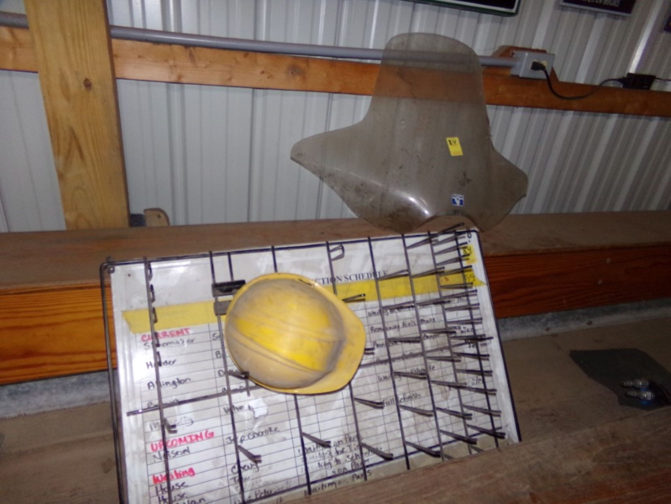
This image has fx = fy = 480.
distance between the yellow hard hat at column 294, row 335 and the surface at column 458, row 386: 51 cm.
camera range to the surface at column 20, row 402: 137 cm.
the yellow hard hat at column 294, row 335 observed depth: 92 cm.
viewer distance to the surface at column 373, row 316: 120 cm.
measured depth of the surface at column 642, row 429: 109 cm.
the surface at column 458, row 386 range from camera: 121 cm.
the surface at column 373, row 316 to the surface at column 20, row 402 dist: 104 cm.
